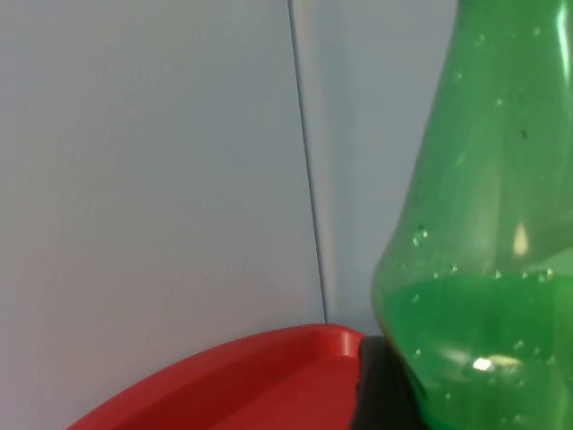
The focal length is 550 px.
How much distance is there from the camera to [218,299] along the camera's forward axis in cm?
33.2

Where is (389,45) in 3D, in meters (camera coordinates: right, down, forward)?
(0.061, -0.110, 0.337)

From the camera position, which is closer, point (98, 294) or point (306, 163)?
point (98, 294)

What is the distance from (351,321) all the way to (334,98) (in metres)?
0.158

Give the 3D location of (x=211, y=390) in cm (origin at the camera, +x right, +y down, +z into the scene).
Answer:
(-4.4, 9.2, 30.8)

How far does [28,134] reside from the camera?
25.4 centimetres

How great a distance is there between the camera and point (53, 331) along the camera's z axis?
28.5 centimetres

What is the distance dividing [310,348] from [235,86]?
165 millimetres

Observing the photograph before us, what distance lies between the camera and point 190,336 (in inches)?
12.93

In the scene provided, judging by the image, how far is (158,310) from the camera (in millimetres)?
312

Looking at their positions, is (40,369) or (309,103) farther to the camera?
(309,103)

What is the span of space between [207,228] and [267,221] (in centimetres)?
3.9

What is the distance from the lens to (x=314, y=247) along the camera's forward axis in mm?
356

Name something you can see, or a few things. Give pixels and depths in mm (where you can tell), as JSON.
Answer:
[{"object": "grey partition wall", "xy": [153, 161], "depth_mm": 286}, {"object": "green bottle", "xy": [483, 270]}]

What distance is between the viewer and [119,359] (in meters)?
0.308

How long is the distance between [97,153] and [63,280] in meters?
0.067

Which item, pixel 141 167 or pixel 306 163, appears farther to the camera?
pixel 306 163

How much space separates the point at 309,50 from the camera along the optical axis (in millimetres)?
312
